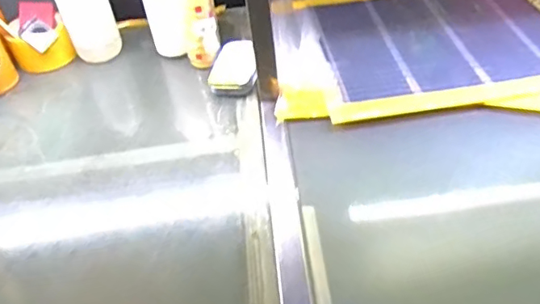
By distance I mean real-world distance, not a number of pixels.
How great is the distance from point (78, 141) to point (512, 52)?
68.8cm

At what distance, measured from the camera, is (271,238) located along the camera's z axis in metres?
0.570

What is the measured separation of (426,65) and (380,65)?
0.214 feet

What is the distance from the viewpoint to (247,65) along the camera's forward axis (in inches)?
30.60

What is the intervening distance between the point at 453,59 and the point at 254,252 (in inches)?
16.67

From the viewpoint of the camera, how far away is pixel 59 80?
0.852 metres

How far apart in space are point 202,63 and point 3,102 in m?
0.294

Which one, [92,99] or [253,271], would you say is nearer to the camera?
[253,271]

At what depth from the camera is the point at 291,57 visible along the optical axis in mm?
808

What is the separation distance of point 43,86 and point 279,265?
0.514 meters

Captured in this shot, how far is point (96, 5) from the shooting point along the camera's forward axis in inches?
32.95

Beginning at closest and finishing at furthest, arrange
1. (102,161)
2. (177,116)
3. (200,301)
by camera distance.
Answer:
(200,301)
(102,161)
(177,116)

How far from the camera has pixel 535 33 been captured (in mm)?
796

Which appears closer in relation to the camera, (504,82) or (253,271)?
(253,271)

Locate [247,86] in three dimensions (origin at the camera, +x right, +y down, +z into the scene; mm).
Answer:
(-31, -93, 756)

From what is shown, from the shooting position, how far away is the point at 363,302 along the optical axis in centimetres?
51.3

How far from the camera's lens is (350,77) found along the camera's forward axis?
0.758 m

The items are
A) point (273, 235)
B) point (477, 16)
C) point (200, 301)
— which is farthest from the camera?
point (477, 16)

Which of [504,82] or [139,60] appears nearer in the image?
[504,82]

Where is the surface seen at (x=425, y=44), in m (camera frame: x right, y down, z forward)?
(0.235, -0.161, 0.796)

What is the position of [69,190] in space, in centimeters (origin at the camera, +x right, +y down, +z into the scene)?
(-25.1, 4.8, 68.3)

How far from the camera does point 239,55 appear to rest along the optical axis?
79.2cm

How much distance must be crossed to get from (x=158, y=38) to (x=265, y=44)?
0.220 metres
